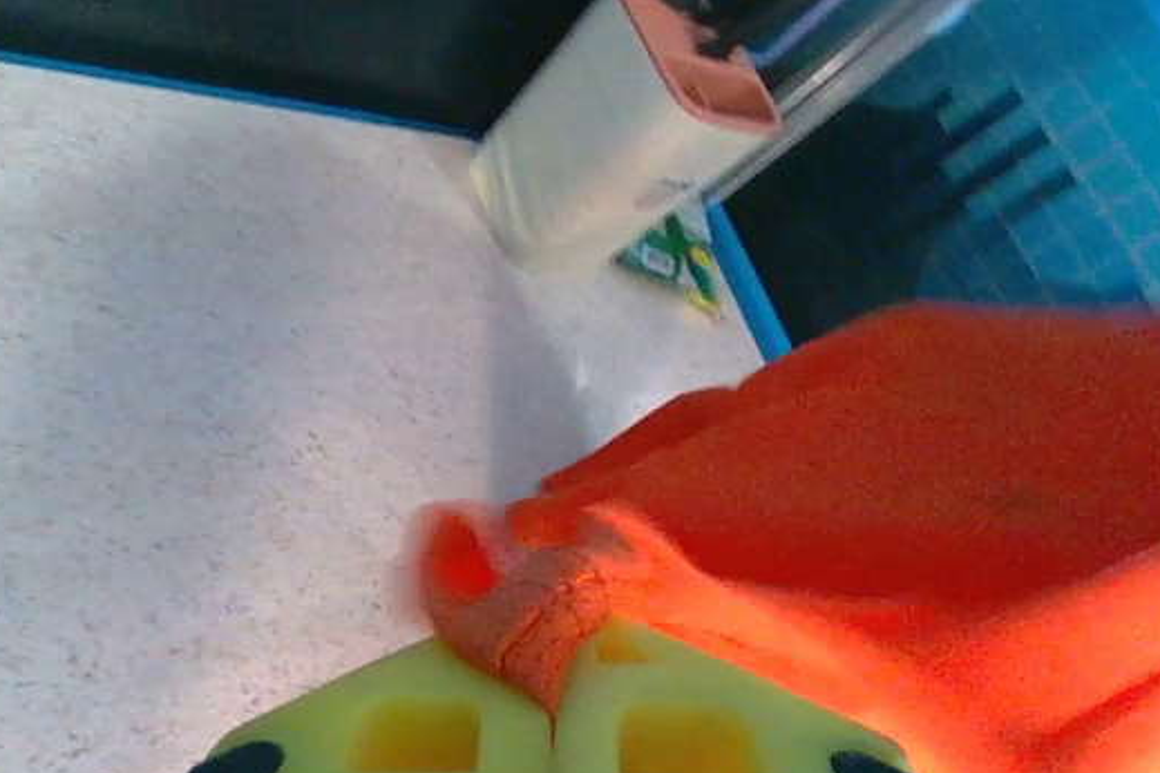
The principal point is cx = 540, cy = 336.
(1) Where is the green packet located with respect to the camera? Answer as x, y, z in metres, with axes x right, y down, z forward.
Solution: (0.120, -0.076, 0.803)
